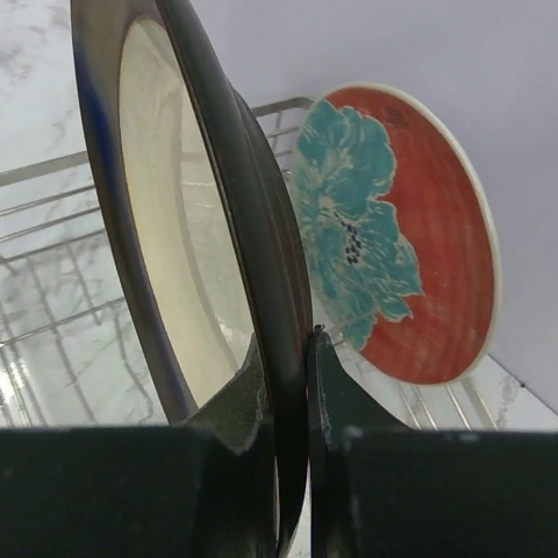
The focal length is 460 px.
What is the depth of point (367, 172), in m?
0.314
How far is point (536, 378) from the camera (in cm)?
44.7
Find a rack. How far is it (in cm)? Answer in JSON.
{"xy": [35, 345], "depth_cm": 36.5}
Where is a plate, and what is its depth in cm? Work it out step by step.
Position in the image: (388, 198)
Endpoints: (364, 84), (431, 383)
Size in pixels = sqrt((431 - 364)^2 + (383 - 84)^2) = 306 px
True size ≈ 20.1 cm
Distance from the camera = focal length * true size / size in pixels = 460 * 20.1 / 306 = 30.2 cm
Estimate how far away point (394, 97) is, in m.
0.250
